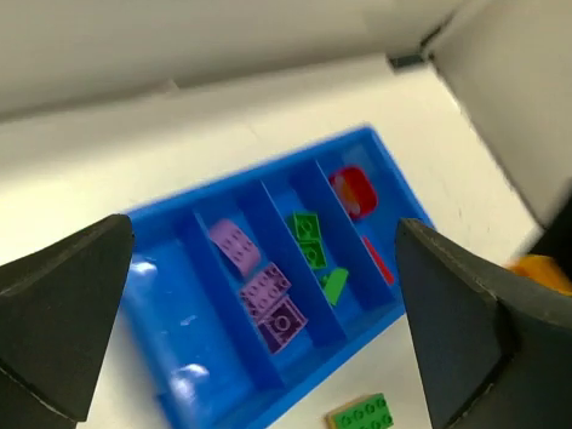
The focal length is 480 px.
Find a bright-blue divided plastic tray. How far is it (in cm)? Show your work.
Pixel: (223, 388)
Endpoints: (242, 171), (319, 381)
Size in pixels = sqrt((319 - 242)**2 + (381 - 171)**2) = 224 px
Real size ~ 19.9 cm
Depth = focal length * real size / size in pixels = 480 * 19.9 / 224 = 42.6 cm
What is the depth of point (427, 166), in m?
0.741
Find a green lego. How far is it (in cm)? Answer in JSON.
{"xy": [358, 421], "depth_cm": 46.6}
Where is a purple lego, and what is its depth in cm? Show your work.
Pixel: (227, 235)
Endpoints: (216, 223), (254, 267)
Size in pixels = sqrt((254 - 216)**2 + (267 - 223)**2) = 58 px
Real size ~ 6.0 cm
Depth = focal length * real size / size in pixels = 480 * 6.0 / 58 = 49.7 cm
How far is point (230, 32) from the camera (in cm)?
53.8
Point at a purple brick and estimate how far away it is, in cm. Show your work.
Pixel: (280, 326)
Endpoints: (268, 313), (292, 337)
Size in pixels = sqrt((292 - 268)**2 + (337 - 313)**2) = 34 px
Real size ~ 3.2 cm
Depth = focal length * real size / size in pixels = 480 * 3.2 / 34 = 45.2 cm
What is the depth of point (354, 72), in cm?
75.5
